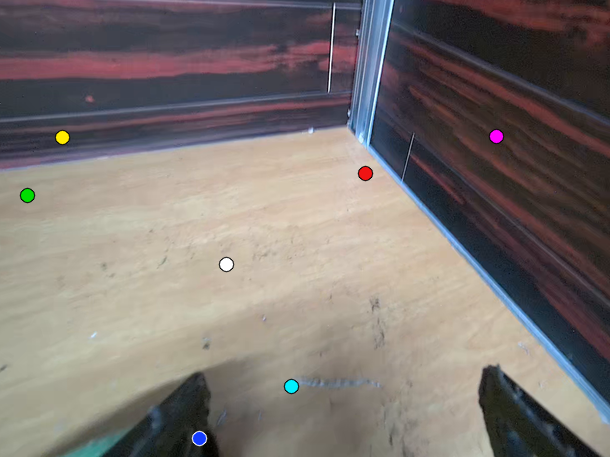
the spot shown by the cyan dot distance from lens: 19.8cm
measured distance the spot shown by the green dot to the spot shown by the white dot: 24.0cm
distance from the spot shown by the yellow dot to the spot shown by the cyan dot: 40.6cm
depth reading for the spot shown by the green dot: 33.6cm
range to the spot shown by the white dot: 27.1cm
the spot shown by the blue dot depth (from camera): 9.3cm
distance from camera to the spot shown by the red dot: 38.1cm
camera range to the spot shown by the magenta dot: 26.2cm
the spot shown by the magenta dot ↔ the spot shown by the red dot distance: 16.2cm
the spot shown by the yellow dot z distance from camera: 38.8cm
